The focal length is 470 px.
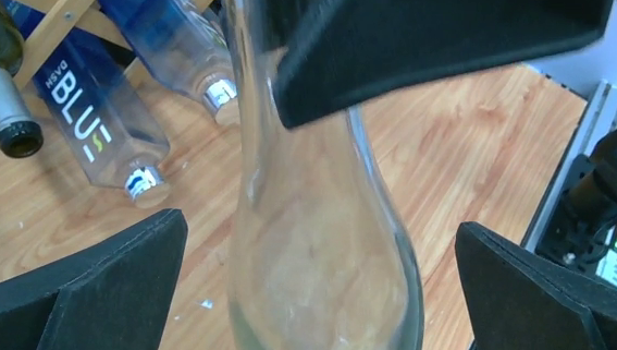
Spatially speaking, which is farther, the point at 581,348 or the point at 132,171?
the point at 132,171

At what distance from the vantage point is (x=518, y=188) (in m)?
0.602

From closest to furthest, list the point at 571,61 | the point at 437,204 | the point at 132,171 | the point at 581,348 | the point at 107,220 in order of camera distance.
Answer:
1. the point at 581,348
2. the point at 132,171
3. the point at 107,220
4. the point at 437,204
5. the point at 571,61

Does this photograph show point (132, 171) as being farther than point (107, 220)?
No

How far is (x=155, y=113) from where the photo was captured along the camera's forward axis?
55.3cm

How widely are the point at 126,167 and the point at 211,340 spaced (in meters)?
0.170

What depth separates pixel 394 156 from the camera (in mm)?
591

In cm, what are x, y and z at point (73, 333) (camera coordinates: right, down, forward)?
(-4.2, 2.8, 8.4)

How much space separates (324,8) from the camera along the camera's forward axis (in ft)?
0.305

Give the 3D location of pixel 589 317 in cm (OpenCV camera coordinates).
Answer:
(4.5, 2.3, 7.5)

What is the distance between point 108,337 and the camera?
0.322 ft

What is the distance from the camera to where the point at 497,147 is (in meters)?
0.637

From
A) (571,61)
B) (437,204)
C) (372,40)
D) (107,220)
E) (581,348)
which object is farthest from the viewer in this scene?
(571,61)

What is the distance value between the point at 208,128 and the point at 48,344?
493mm

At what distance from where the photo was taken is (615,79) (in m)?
0.770

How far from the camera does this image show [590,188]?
54.5 cm

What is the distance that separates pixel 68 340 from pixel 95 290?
1.1cm

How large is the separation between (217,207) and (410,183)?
233 millimetres

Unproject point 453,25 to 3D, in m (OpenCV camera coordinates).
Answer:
(0.033, -0.034, 0.104)

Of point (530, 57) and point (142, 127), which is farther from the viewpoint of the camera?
point (142, 127)

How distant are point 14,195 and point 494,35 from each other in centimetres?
48.8

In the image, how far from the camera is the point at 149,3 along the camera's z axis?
40.6 cm

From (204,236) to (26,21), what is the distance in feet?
0.920
